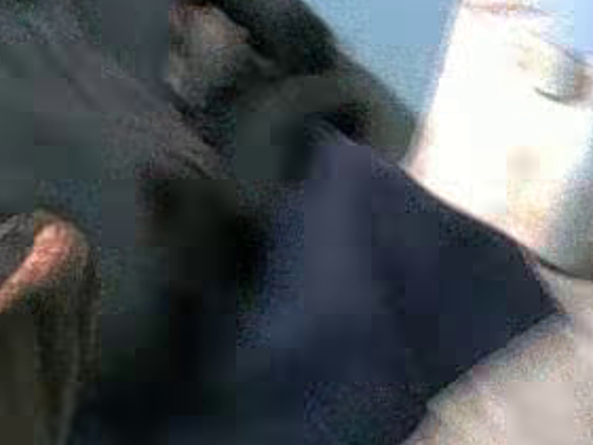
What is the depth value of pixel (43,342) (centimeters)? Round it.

~8 centimeters.

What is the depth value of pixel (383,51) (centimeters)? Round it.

~54 centimeters.

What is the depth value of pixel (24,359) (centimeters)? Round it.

~8 centimeters.

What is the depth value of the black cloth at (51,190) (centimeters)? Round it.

~25 centimeters.

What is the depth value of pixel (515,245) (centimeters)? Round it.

~31 centimeters.

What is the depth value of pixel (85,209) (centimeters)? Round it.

~25 centimeters.

